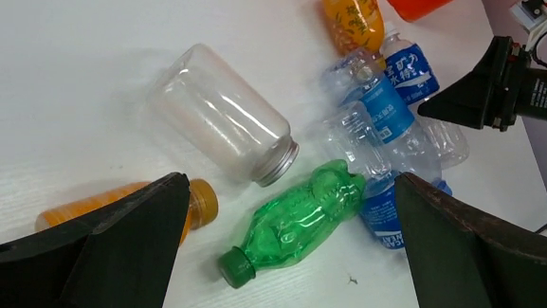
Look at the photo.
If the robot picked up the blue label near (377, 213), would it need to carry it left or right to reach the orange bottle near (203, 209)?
left
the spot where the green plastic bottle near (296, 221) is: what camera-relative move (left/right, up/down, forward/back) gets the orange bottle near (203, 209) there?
right: 7cm, down: 2cm, forward: 4cm
